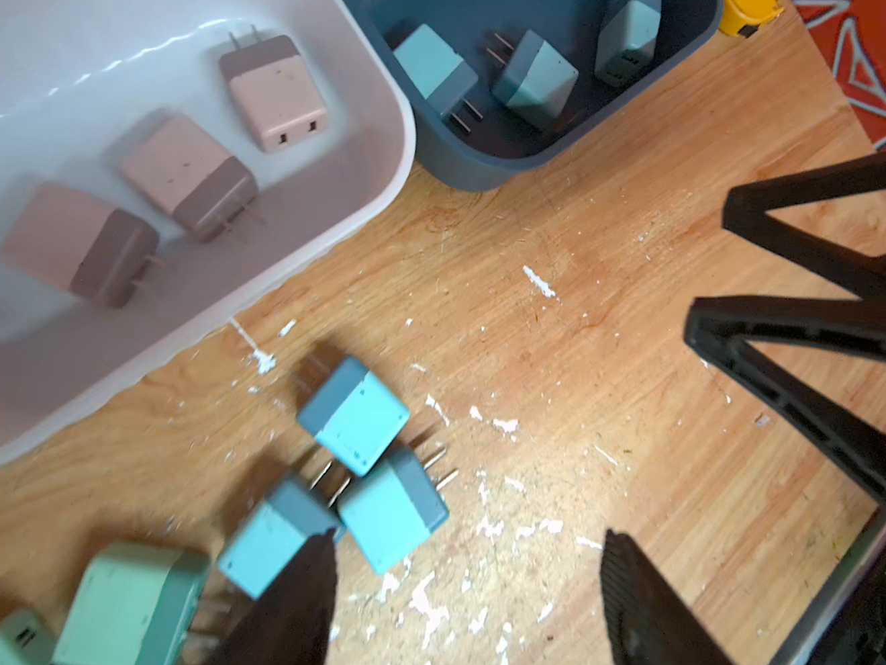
Q1. Before grasping the white bin at pixel (363, 82), what lateral and vertical alignment move is needed? Answer in a sentence.
A1. I'd say 5.3cm left and 7.5cm up.

Q2. What distance is the light blue plug at pixel (272, 547) from the robot's fingertips? Answer in a sentence.
A2. It measures 15.8cm.

Q3. Would moving the gripper 40cm in its pointing direction leave it still before the white bin at pixel (363, 82)?
A3. nope

